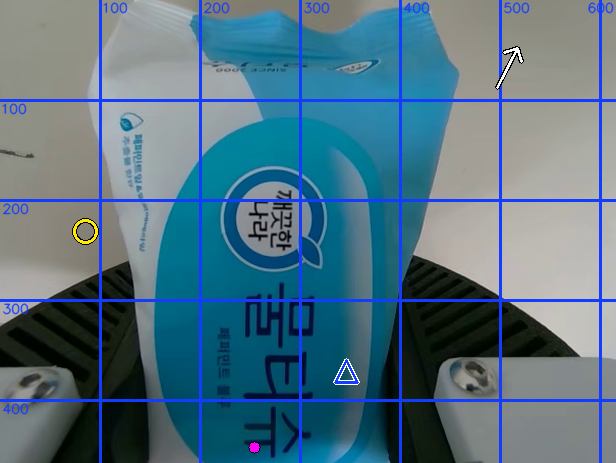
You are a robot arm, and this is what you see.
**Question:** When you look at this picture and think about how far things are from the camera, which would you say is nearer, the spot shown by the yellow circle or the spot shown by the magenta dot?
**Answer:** The spot shown by the magenta dot

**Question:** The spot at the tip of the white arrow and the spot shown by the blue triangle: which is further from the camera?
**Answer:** The spot at the tip of the white arrow

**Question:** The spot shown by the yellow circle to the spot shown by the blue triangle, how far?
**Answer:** ~0.094 meters

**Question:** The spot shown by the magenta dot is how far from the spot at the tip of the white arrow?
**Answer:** ~0.159 meters

